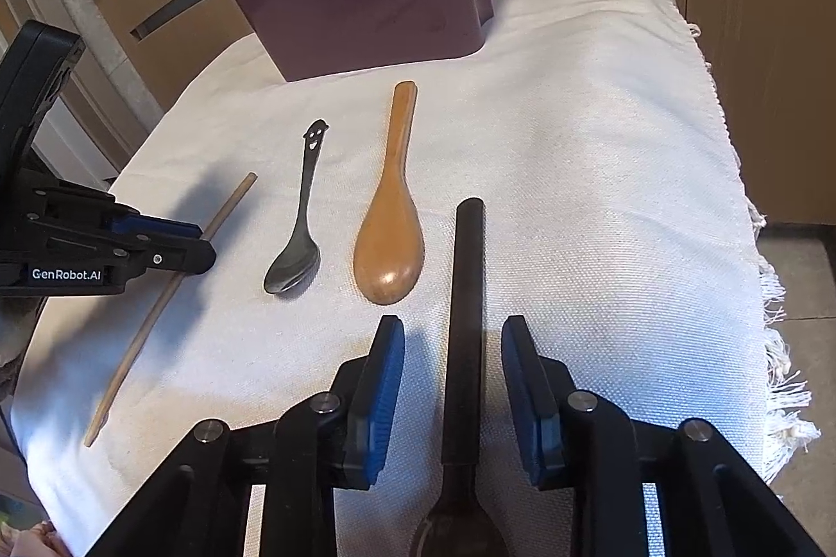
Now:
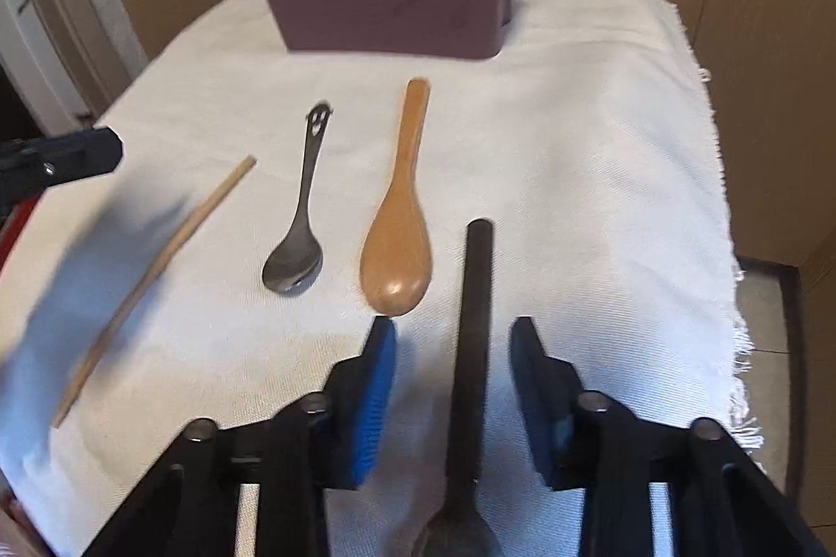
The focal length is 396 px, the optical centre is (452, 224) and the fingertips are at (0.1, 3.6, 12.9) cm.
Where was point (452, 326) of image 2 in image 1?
[445, 307]
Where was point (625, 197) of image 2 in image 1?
[615, 150]
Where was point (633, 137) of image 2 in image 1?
[619, 94]
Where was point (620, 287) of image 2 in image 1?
[620, 241]
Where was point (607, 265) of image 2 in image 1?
[602, 220]
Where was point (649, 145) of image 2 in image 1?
[637, 100]
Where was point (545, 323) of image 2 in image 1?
[542, 292]
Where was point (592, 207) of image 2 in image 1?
[581, 166]
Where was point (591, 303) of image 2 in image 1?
[590, 263]
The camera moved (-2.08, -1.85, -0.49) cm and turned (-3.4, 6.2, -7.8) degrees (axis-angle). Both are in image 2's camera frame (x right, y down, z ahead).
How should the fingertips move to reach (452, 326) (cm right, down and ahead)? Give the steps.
Match in image 1: (445, 307)
Lens distortion: small
With the camera's turn undone = (445, 307) rotated by (3.4, -6.2, 7.8) degrees = (393, 279)
Parallax in x = 393 - 452 = -59 px
Pixels from centre = 393 - 452 = -59 px
Depth = (focal length * move right - pixels from centre * move ahead) / parallax = (396 * (-2.08) - (-59) * (-0.49)) / (-59) = (-823.68 - 28.91) / (-59) = -852.59 / (-59) = 14.5 cm
Right of the camera = (x - centre x) * depth / focal length = (452 - 452) * 14.5 / 396 = 0.0 cm
Down from the camera = (y - centre y) * depth / focal length = (326 - 224) * 14.5 / 396 = 3.7 cm
From the fingertips = (right, down, depth) - fingertips = (0.0, 3.7, 14.5) - (0.1, 3.6, 12.9) = (-0.1, 0.1, 1.6) cm
Between the fingers? maybe
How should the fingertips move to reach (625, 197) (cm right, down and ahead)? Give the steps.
Match in image 1: (615, 150)
Lens distortion: small
With the camera's turn undone = (615, 150) rotated by (3.4, -6.2, 7.8) degrees = (578, 148)
Parallax in y = 148 - 197 = -49 px
Pixels from centre = 148 - 224 = -76 px
Depth = (focal length * move down - pixels from centre * move ahead) / parallax = (396 * (-1.85) - (-76) * (-0.49)) / (-49) = (-732.6 - 37.24) / (-49) = -769.84 / (-49) = 15.7 cm
Right of the camera: about 7.4 cm
Down from the camera: about -1.2 cm
From the fingertips = (right, down, depth) - fingertips = (7.4, -1.2, 15.7) - (0.1, 3.6, 12.9) = (7.3, -4.8, 2.8) cm
Between the fingers? no
